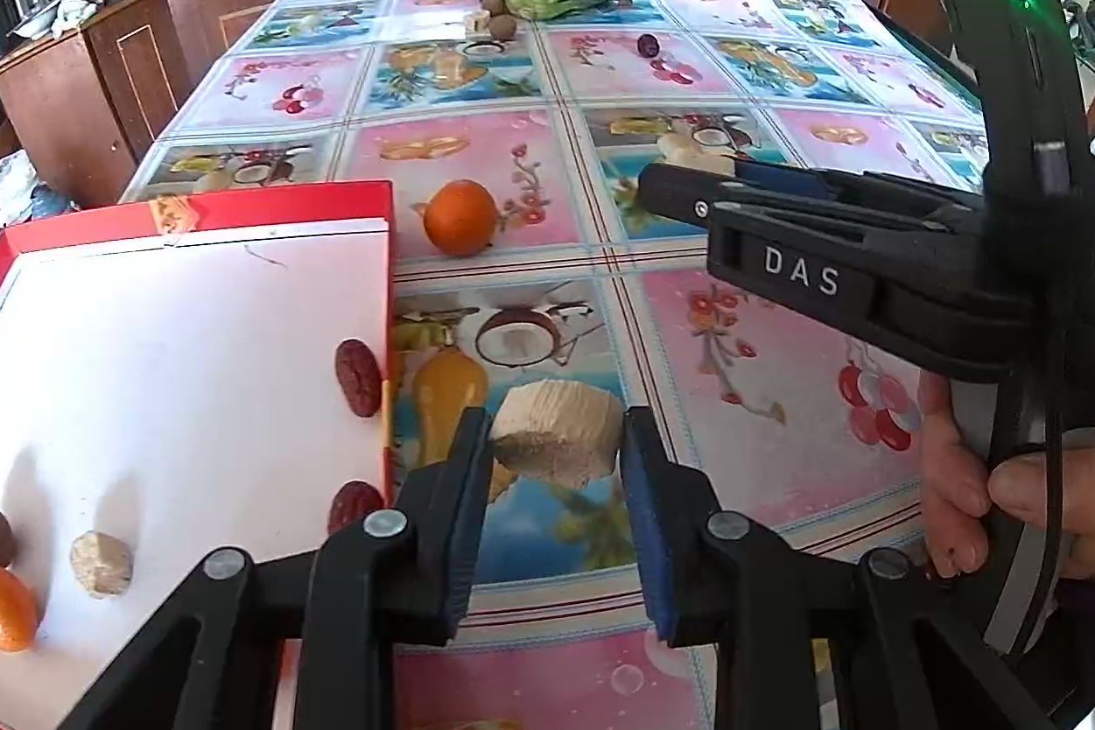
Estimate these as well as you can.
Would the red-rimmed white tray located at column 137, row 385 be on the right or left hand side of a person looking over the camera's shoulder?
left
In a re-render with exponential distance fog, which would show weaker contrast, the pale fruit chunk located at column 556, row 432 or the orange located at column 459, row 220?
the orange
